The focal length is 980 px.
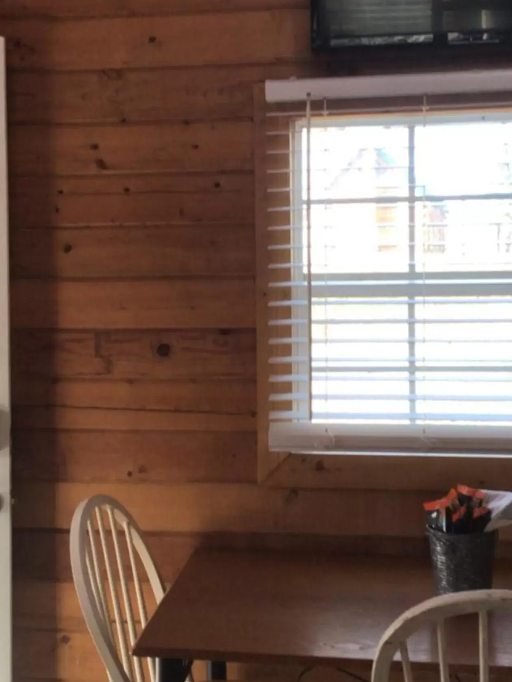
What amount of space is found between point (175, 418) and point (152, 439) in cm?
8

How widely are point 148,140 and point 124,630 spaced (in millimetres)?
1219

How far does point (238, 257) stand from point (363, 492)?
65 cm

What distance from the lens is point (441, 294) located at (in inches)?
93.7

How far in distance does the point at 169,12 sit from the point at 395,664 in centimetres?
161

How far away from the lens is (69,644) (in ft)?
8.19

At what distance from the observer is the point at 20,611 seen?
2.51 metres

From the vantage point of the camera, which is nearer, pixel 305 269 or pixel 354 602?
pixel 354 602

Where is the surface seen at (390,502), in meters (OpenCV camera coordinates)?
(0.32, 0.39, 2.40)

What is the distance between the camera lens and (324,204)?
2397 millimetres

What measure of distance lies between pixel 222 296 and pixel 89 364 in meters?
0.38

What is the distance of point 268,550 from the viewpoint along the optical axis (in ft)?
7.95

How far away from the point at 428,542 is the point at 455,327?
0.52 meters

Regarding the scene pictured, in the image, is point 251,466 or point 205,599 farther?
point 251,466

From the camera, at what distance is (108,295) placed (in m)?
2.46

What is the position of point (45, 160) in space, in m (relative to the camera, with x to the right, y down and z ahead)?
(-0.54, -0.46, 2.45)

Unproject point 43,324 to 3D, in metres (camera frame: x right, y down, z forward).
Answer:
(-0.54, -0.04, 2.47)

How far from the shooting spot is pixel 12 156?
245 cm

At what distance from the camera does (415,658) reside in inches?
69.5

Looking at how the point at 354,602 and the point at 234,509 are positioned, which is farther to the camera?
the point at 234,509

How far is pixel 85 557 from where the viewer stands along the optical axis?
200 cm
